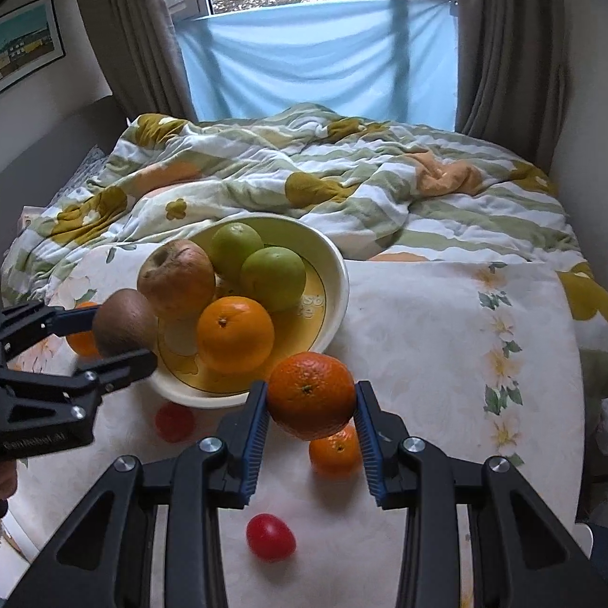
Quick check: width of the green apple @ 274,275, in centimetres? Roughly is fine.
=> 5 centimetres
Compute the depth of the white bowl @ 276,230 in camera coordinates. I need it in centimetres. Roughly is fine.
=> 29 centimetres
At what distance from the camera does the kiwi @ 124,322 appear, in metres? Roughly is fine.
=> 0.16 metres
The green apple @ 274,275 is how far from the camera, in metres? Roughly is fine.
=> 0.22 metres
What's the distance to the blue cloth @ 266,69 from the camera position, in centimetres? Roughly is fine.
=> 101 centimetres
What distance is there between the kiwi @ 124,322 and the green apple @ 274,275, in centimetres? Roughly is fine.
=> 11 centimetres
